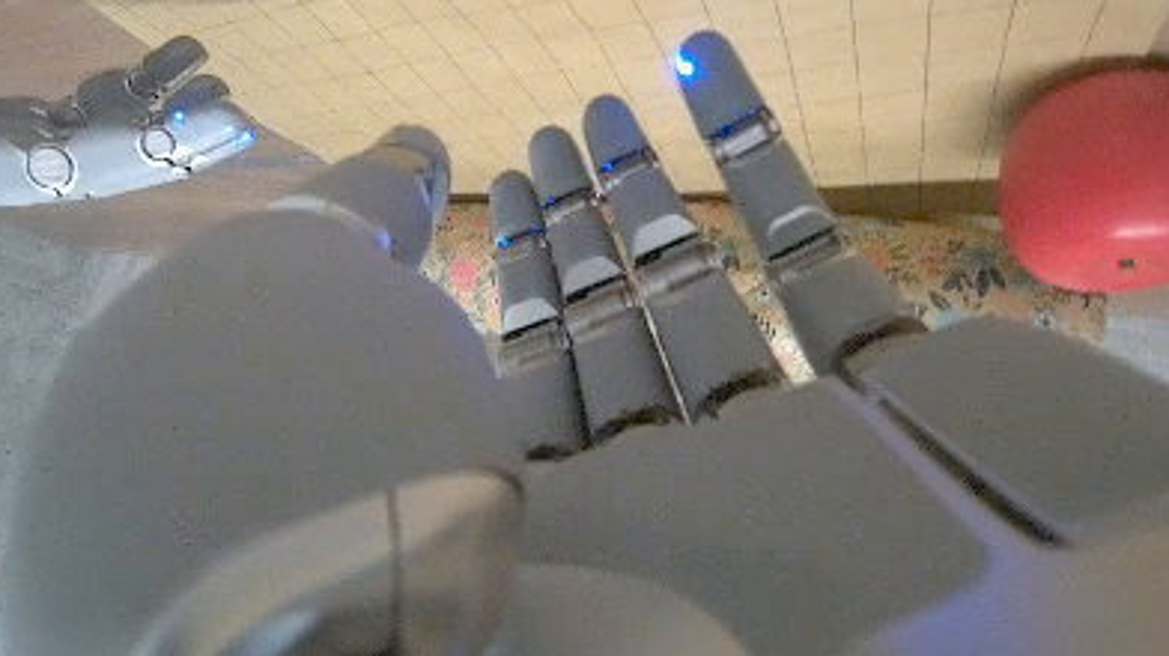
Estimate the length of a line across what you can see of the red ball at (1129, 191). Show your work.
True size ≈ 8.1 cm
Opposite edges: (1096, 72), (1156, 284)
Size in the image = sqrt((1156 - 1096)^2 + (284 - 72)^2) = 220 px
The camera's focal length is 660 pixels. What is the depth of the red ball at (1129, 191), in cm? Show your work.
Distance from the camera = focal length * true size / size in the image = 660 * 8.1 / 220 = 24.3 cm
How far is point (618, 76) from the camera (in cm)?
32.6
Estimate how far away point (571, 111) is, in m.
0.368
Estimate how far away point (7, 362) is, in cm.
82.3
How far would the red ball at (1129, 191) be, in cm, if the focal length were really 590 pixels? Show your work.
Distance from the camera = focal length * true size / size in the image = 590 * 8.1 / 220 = 21.7 cm
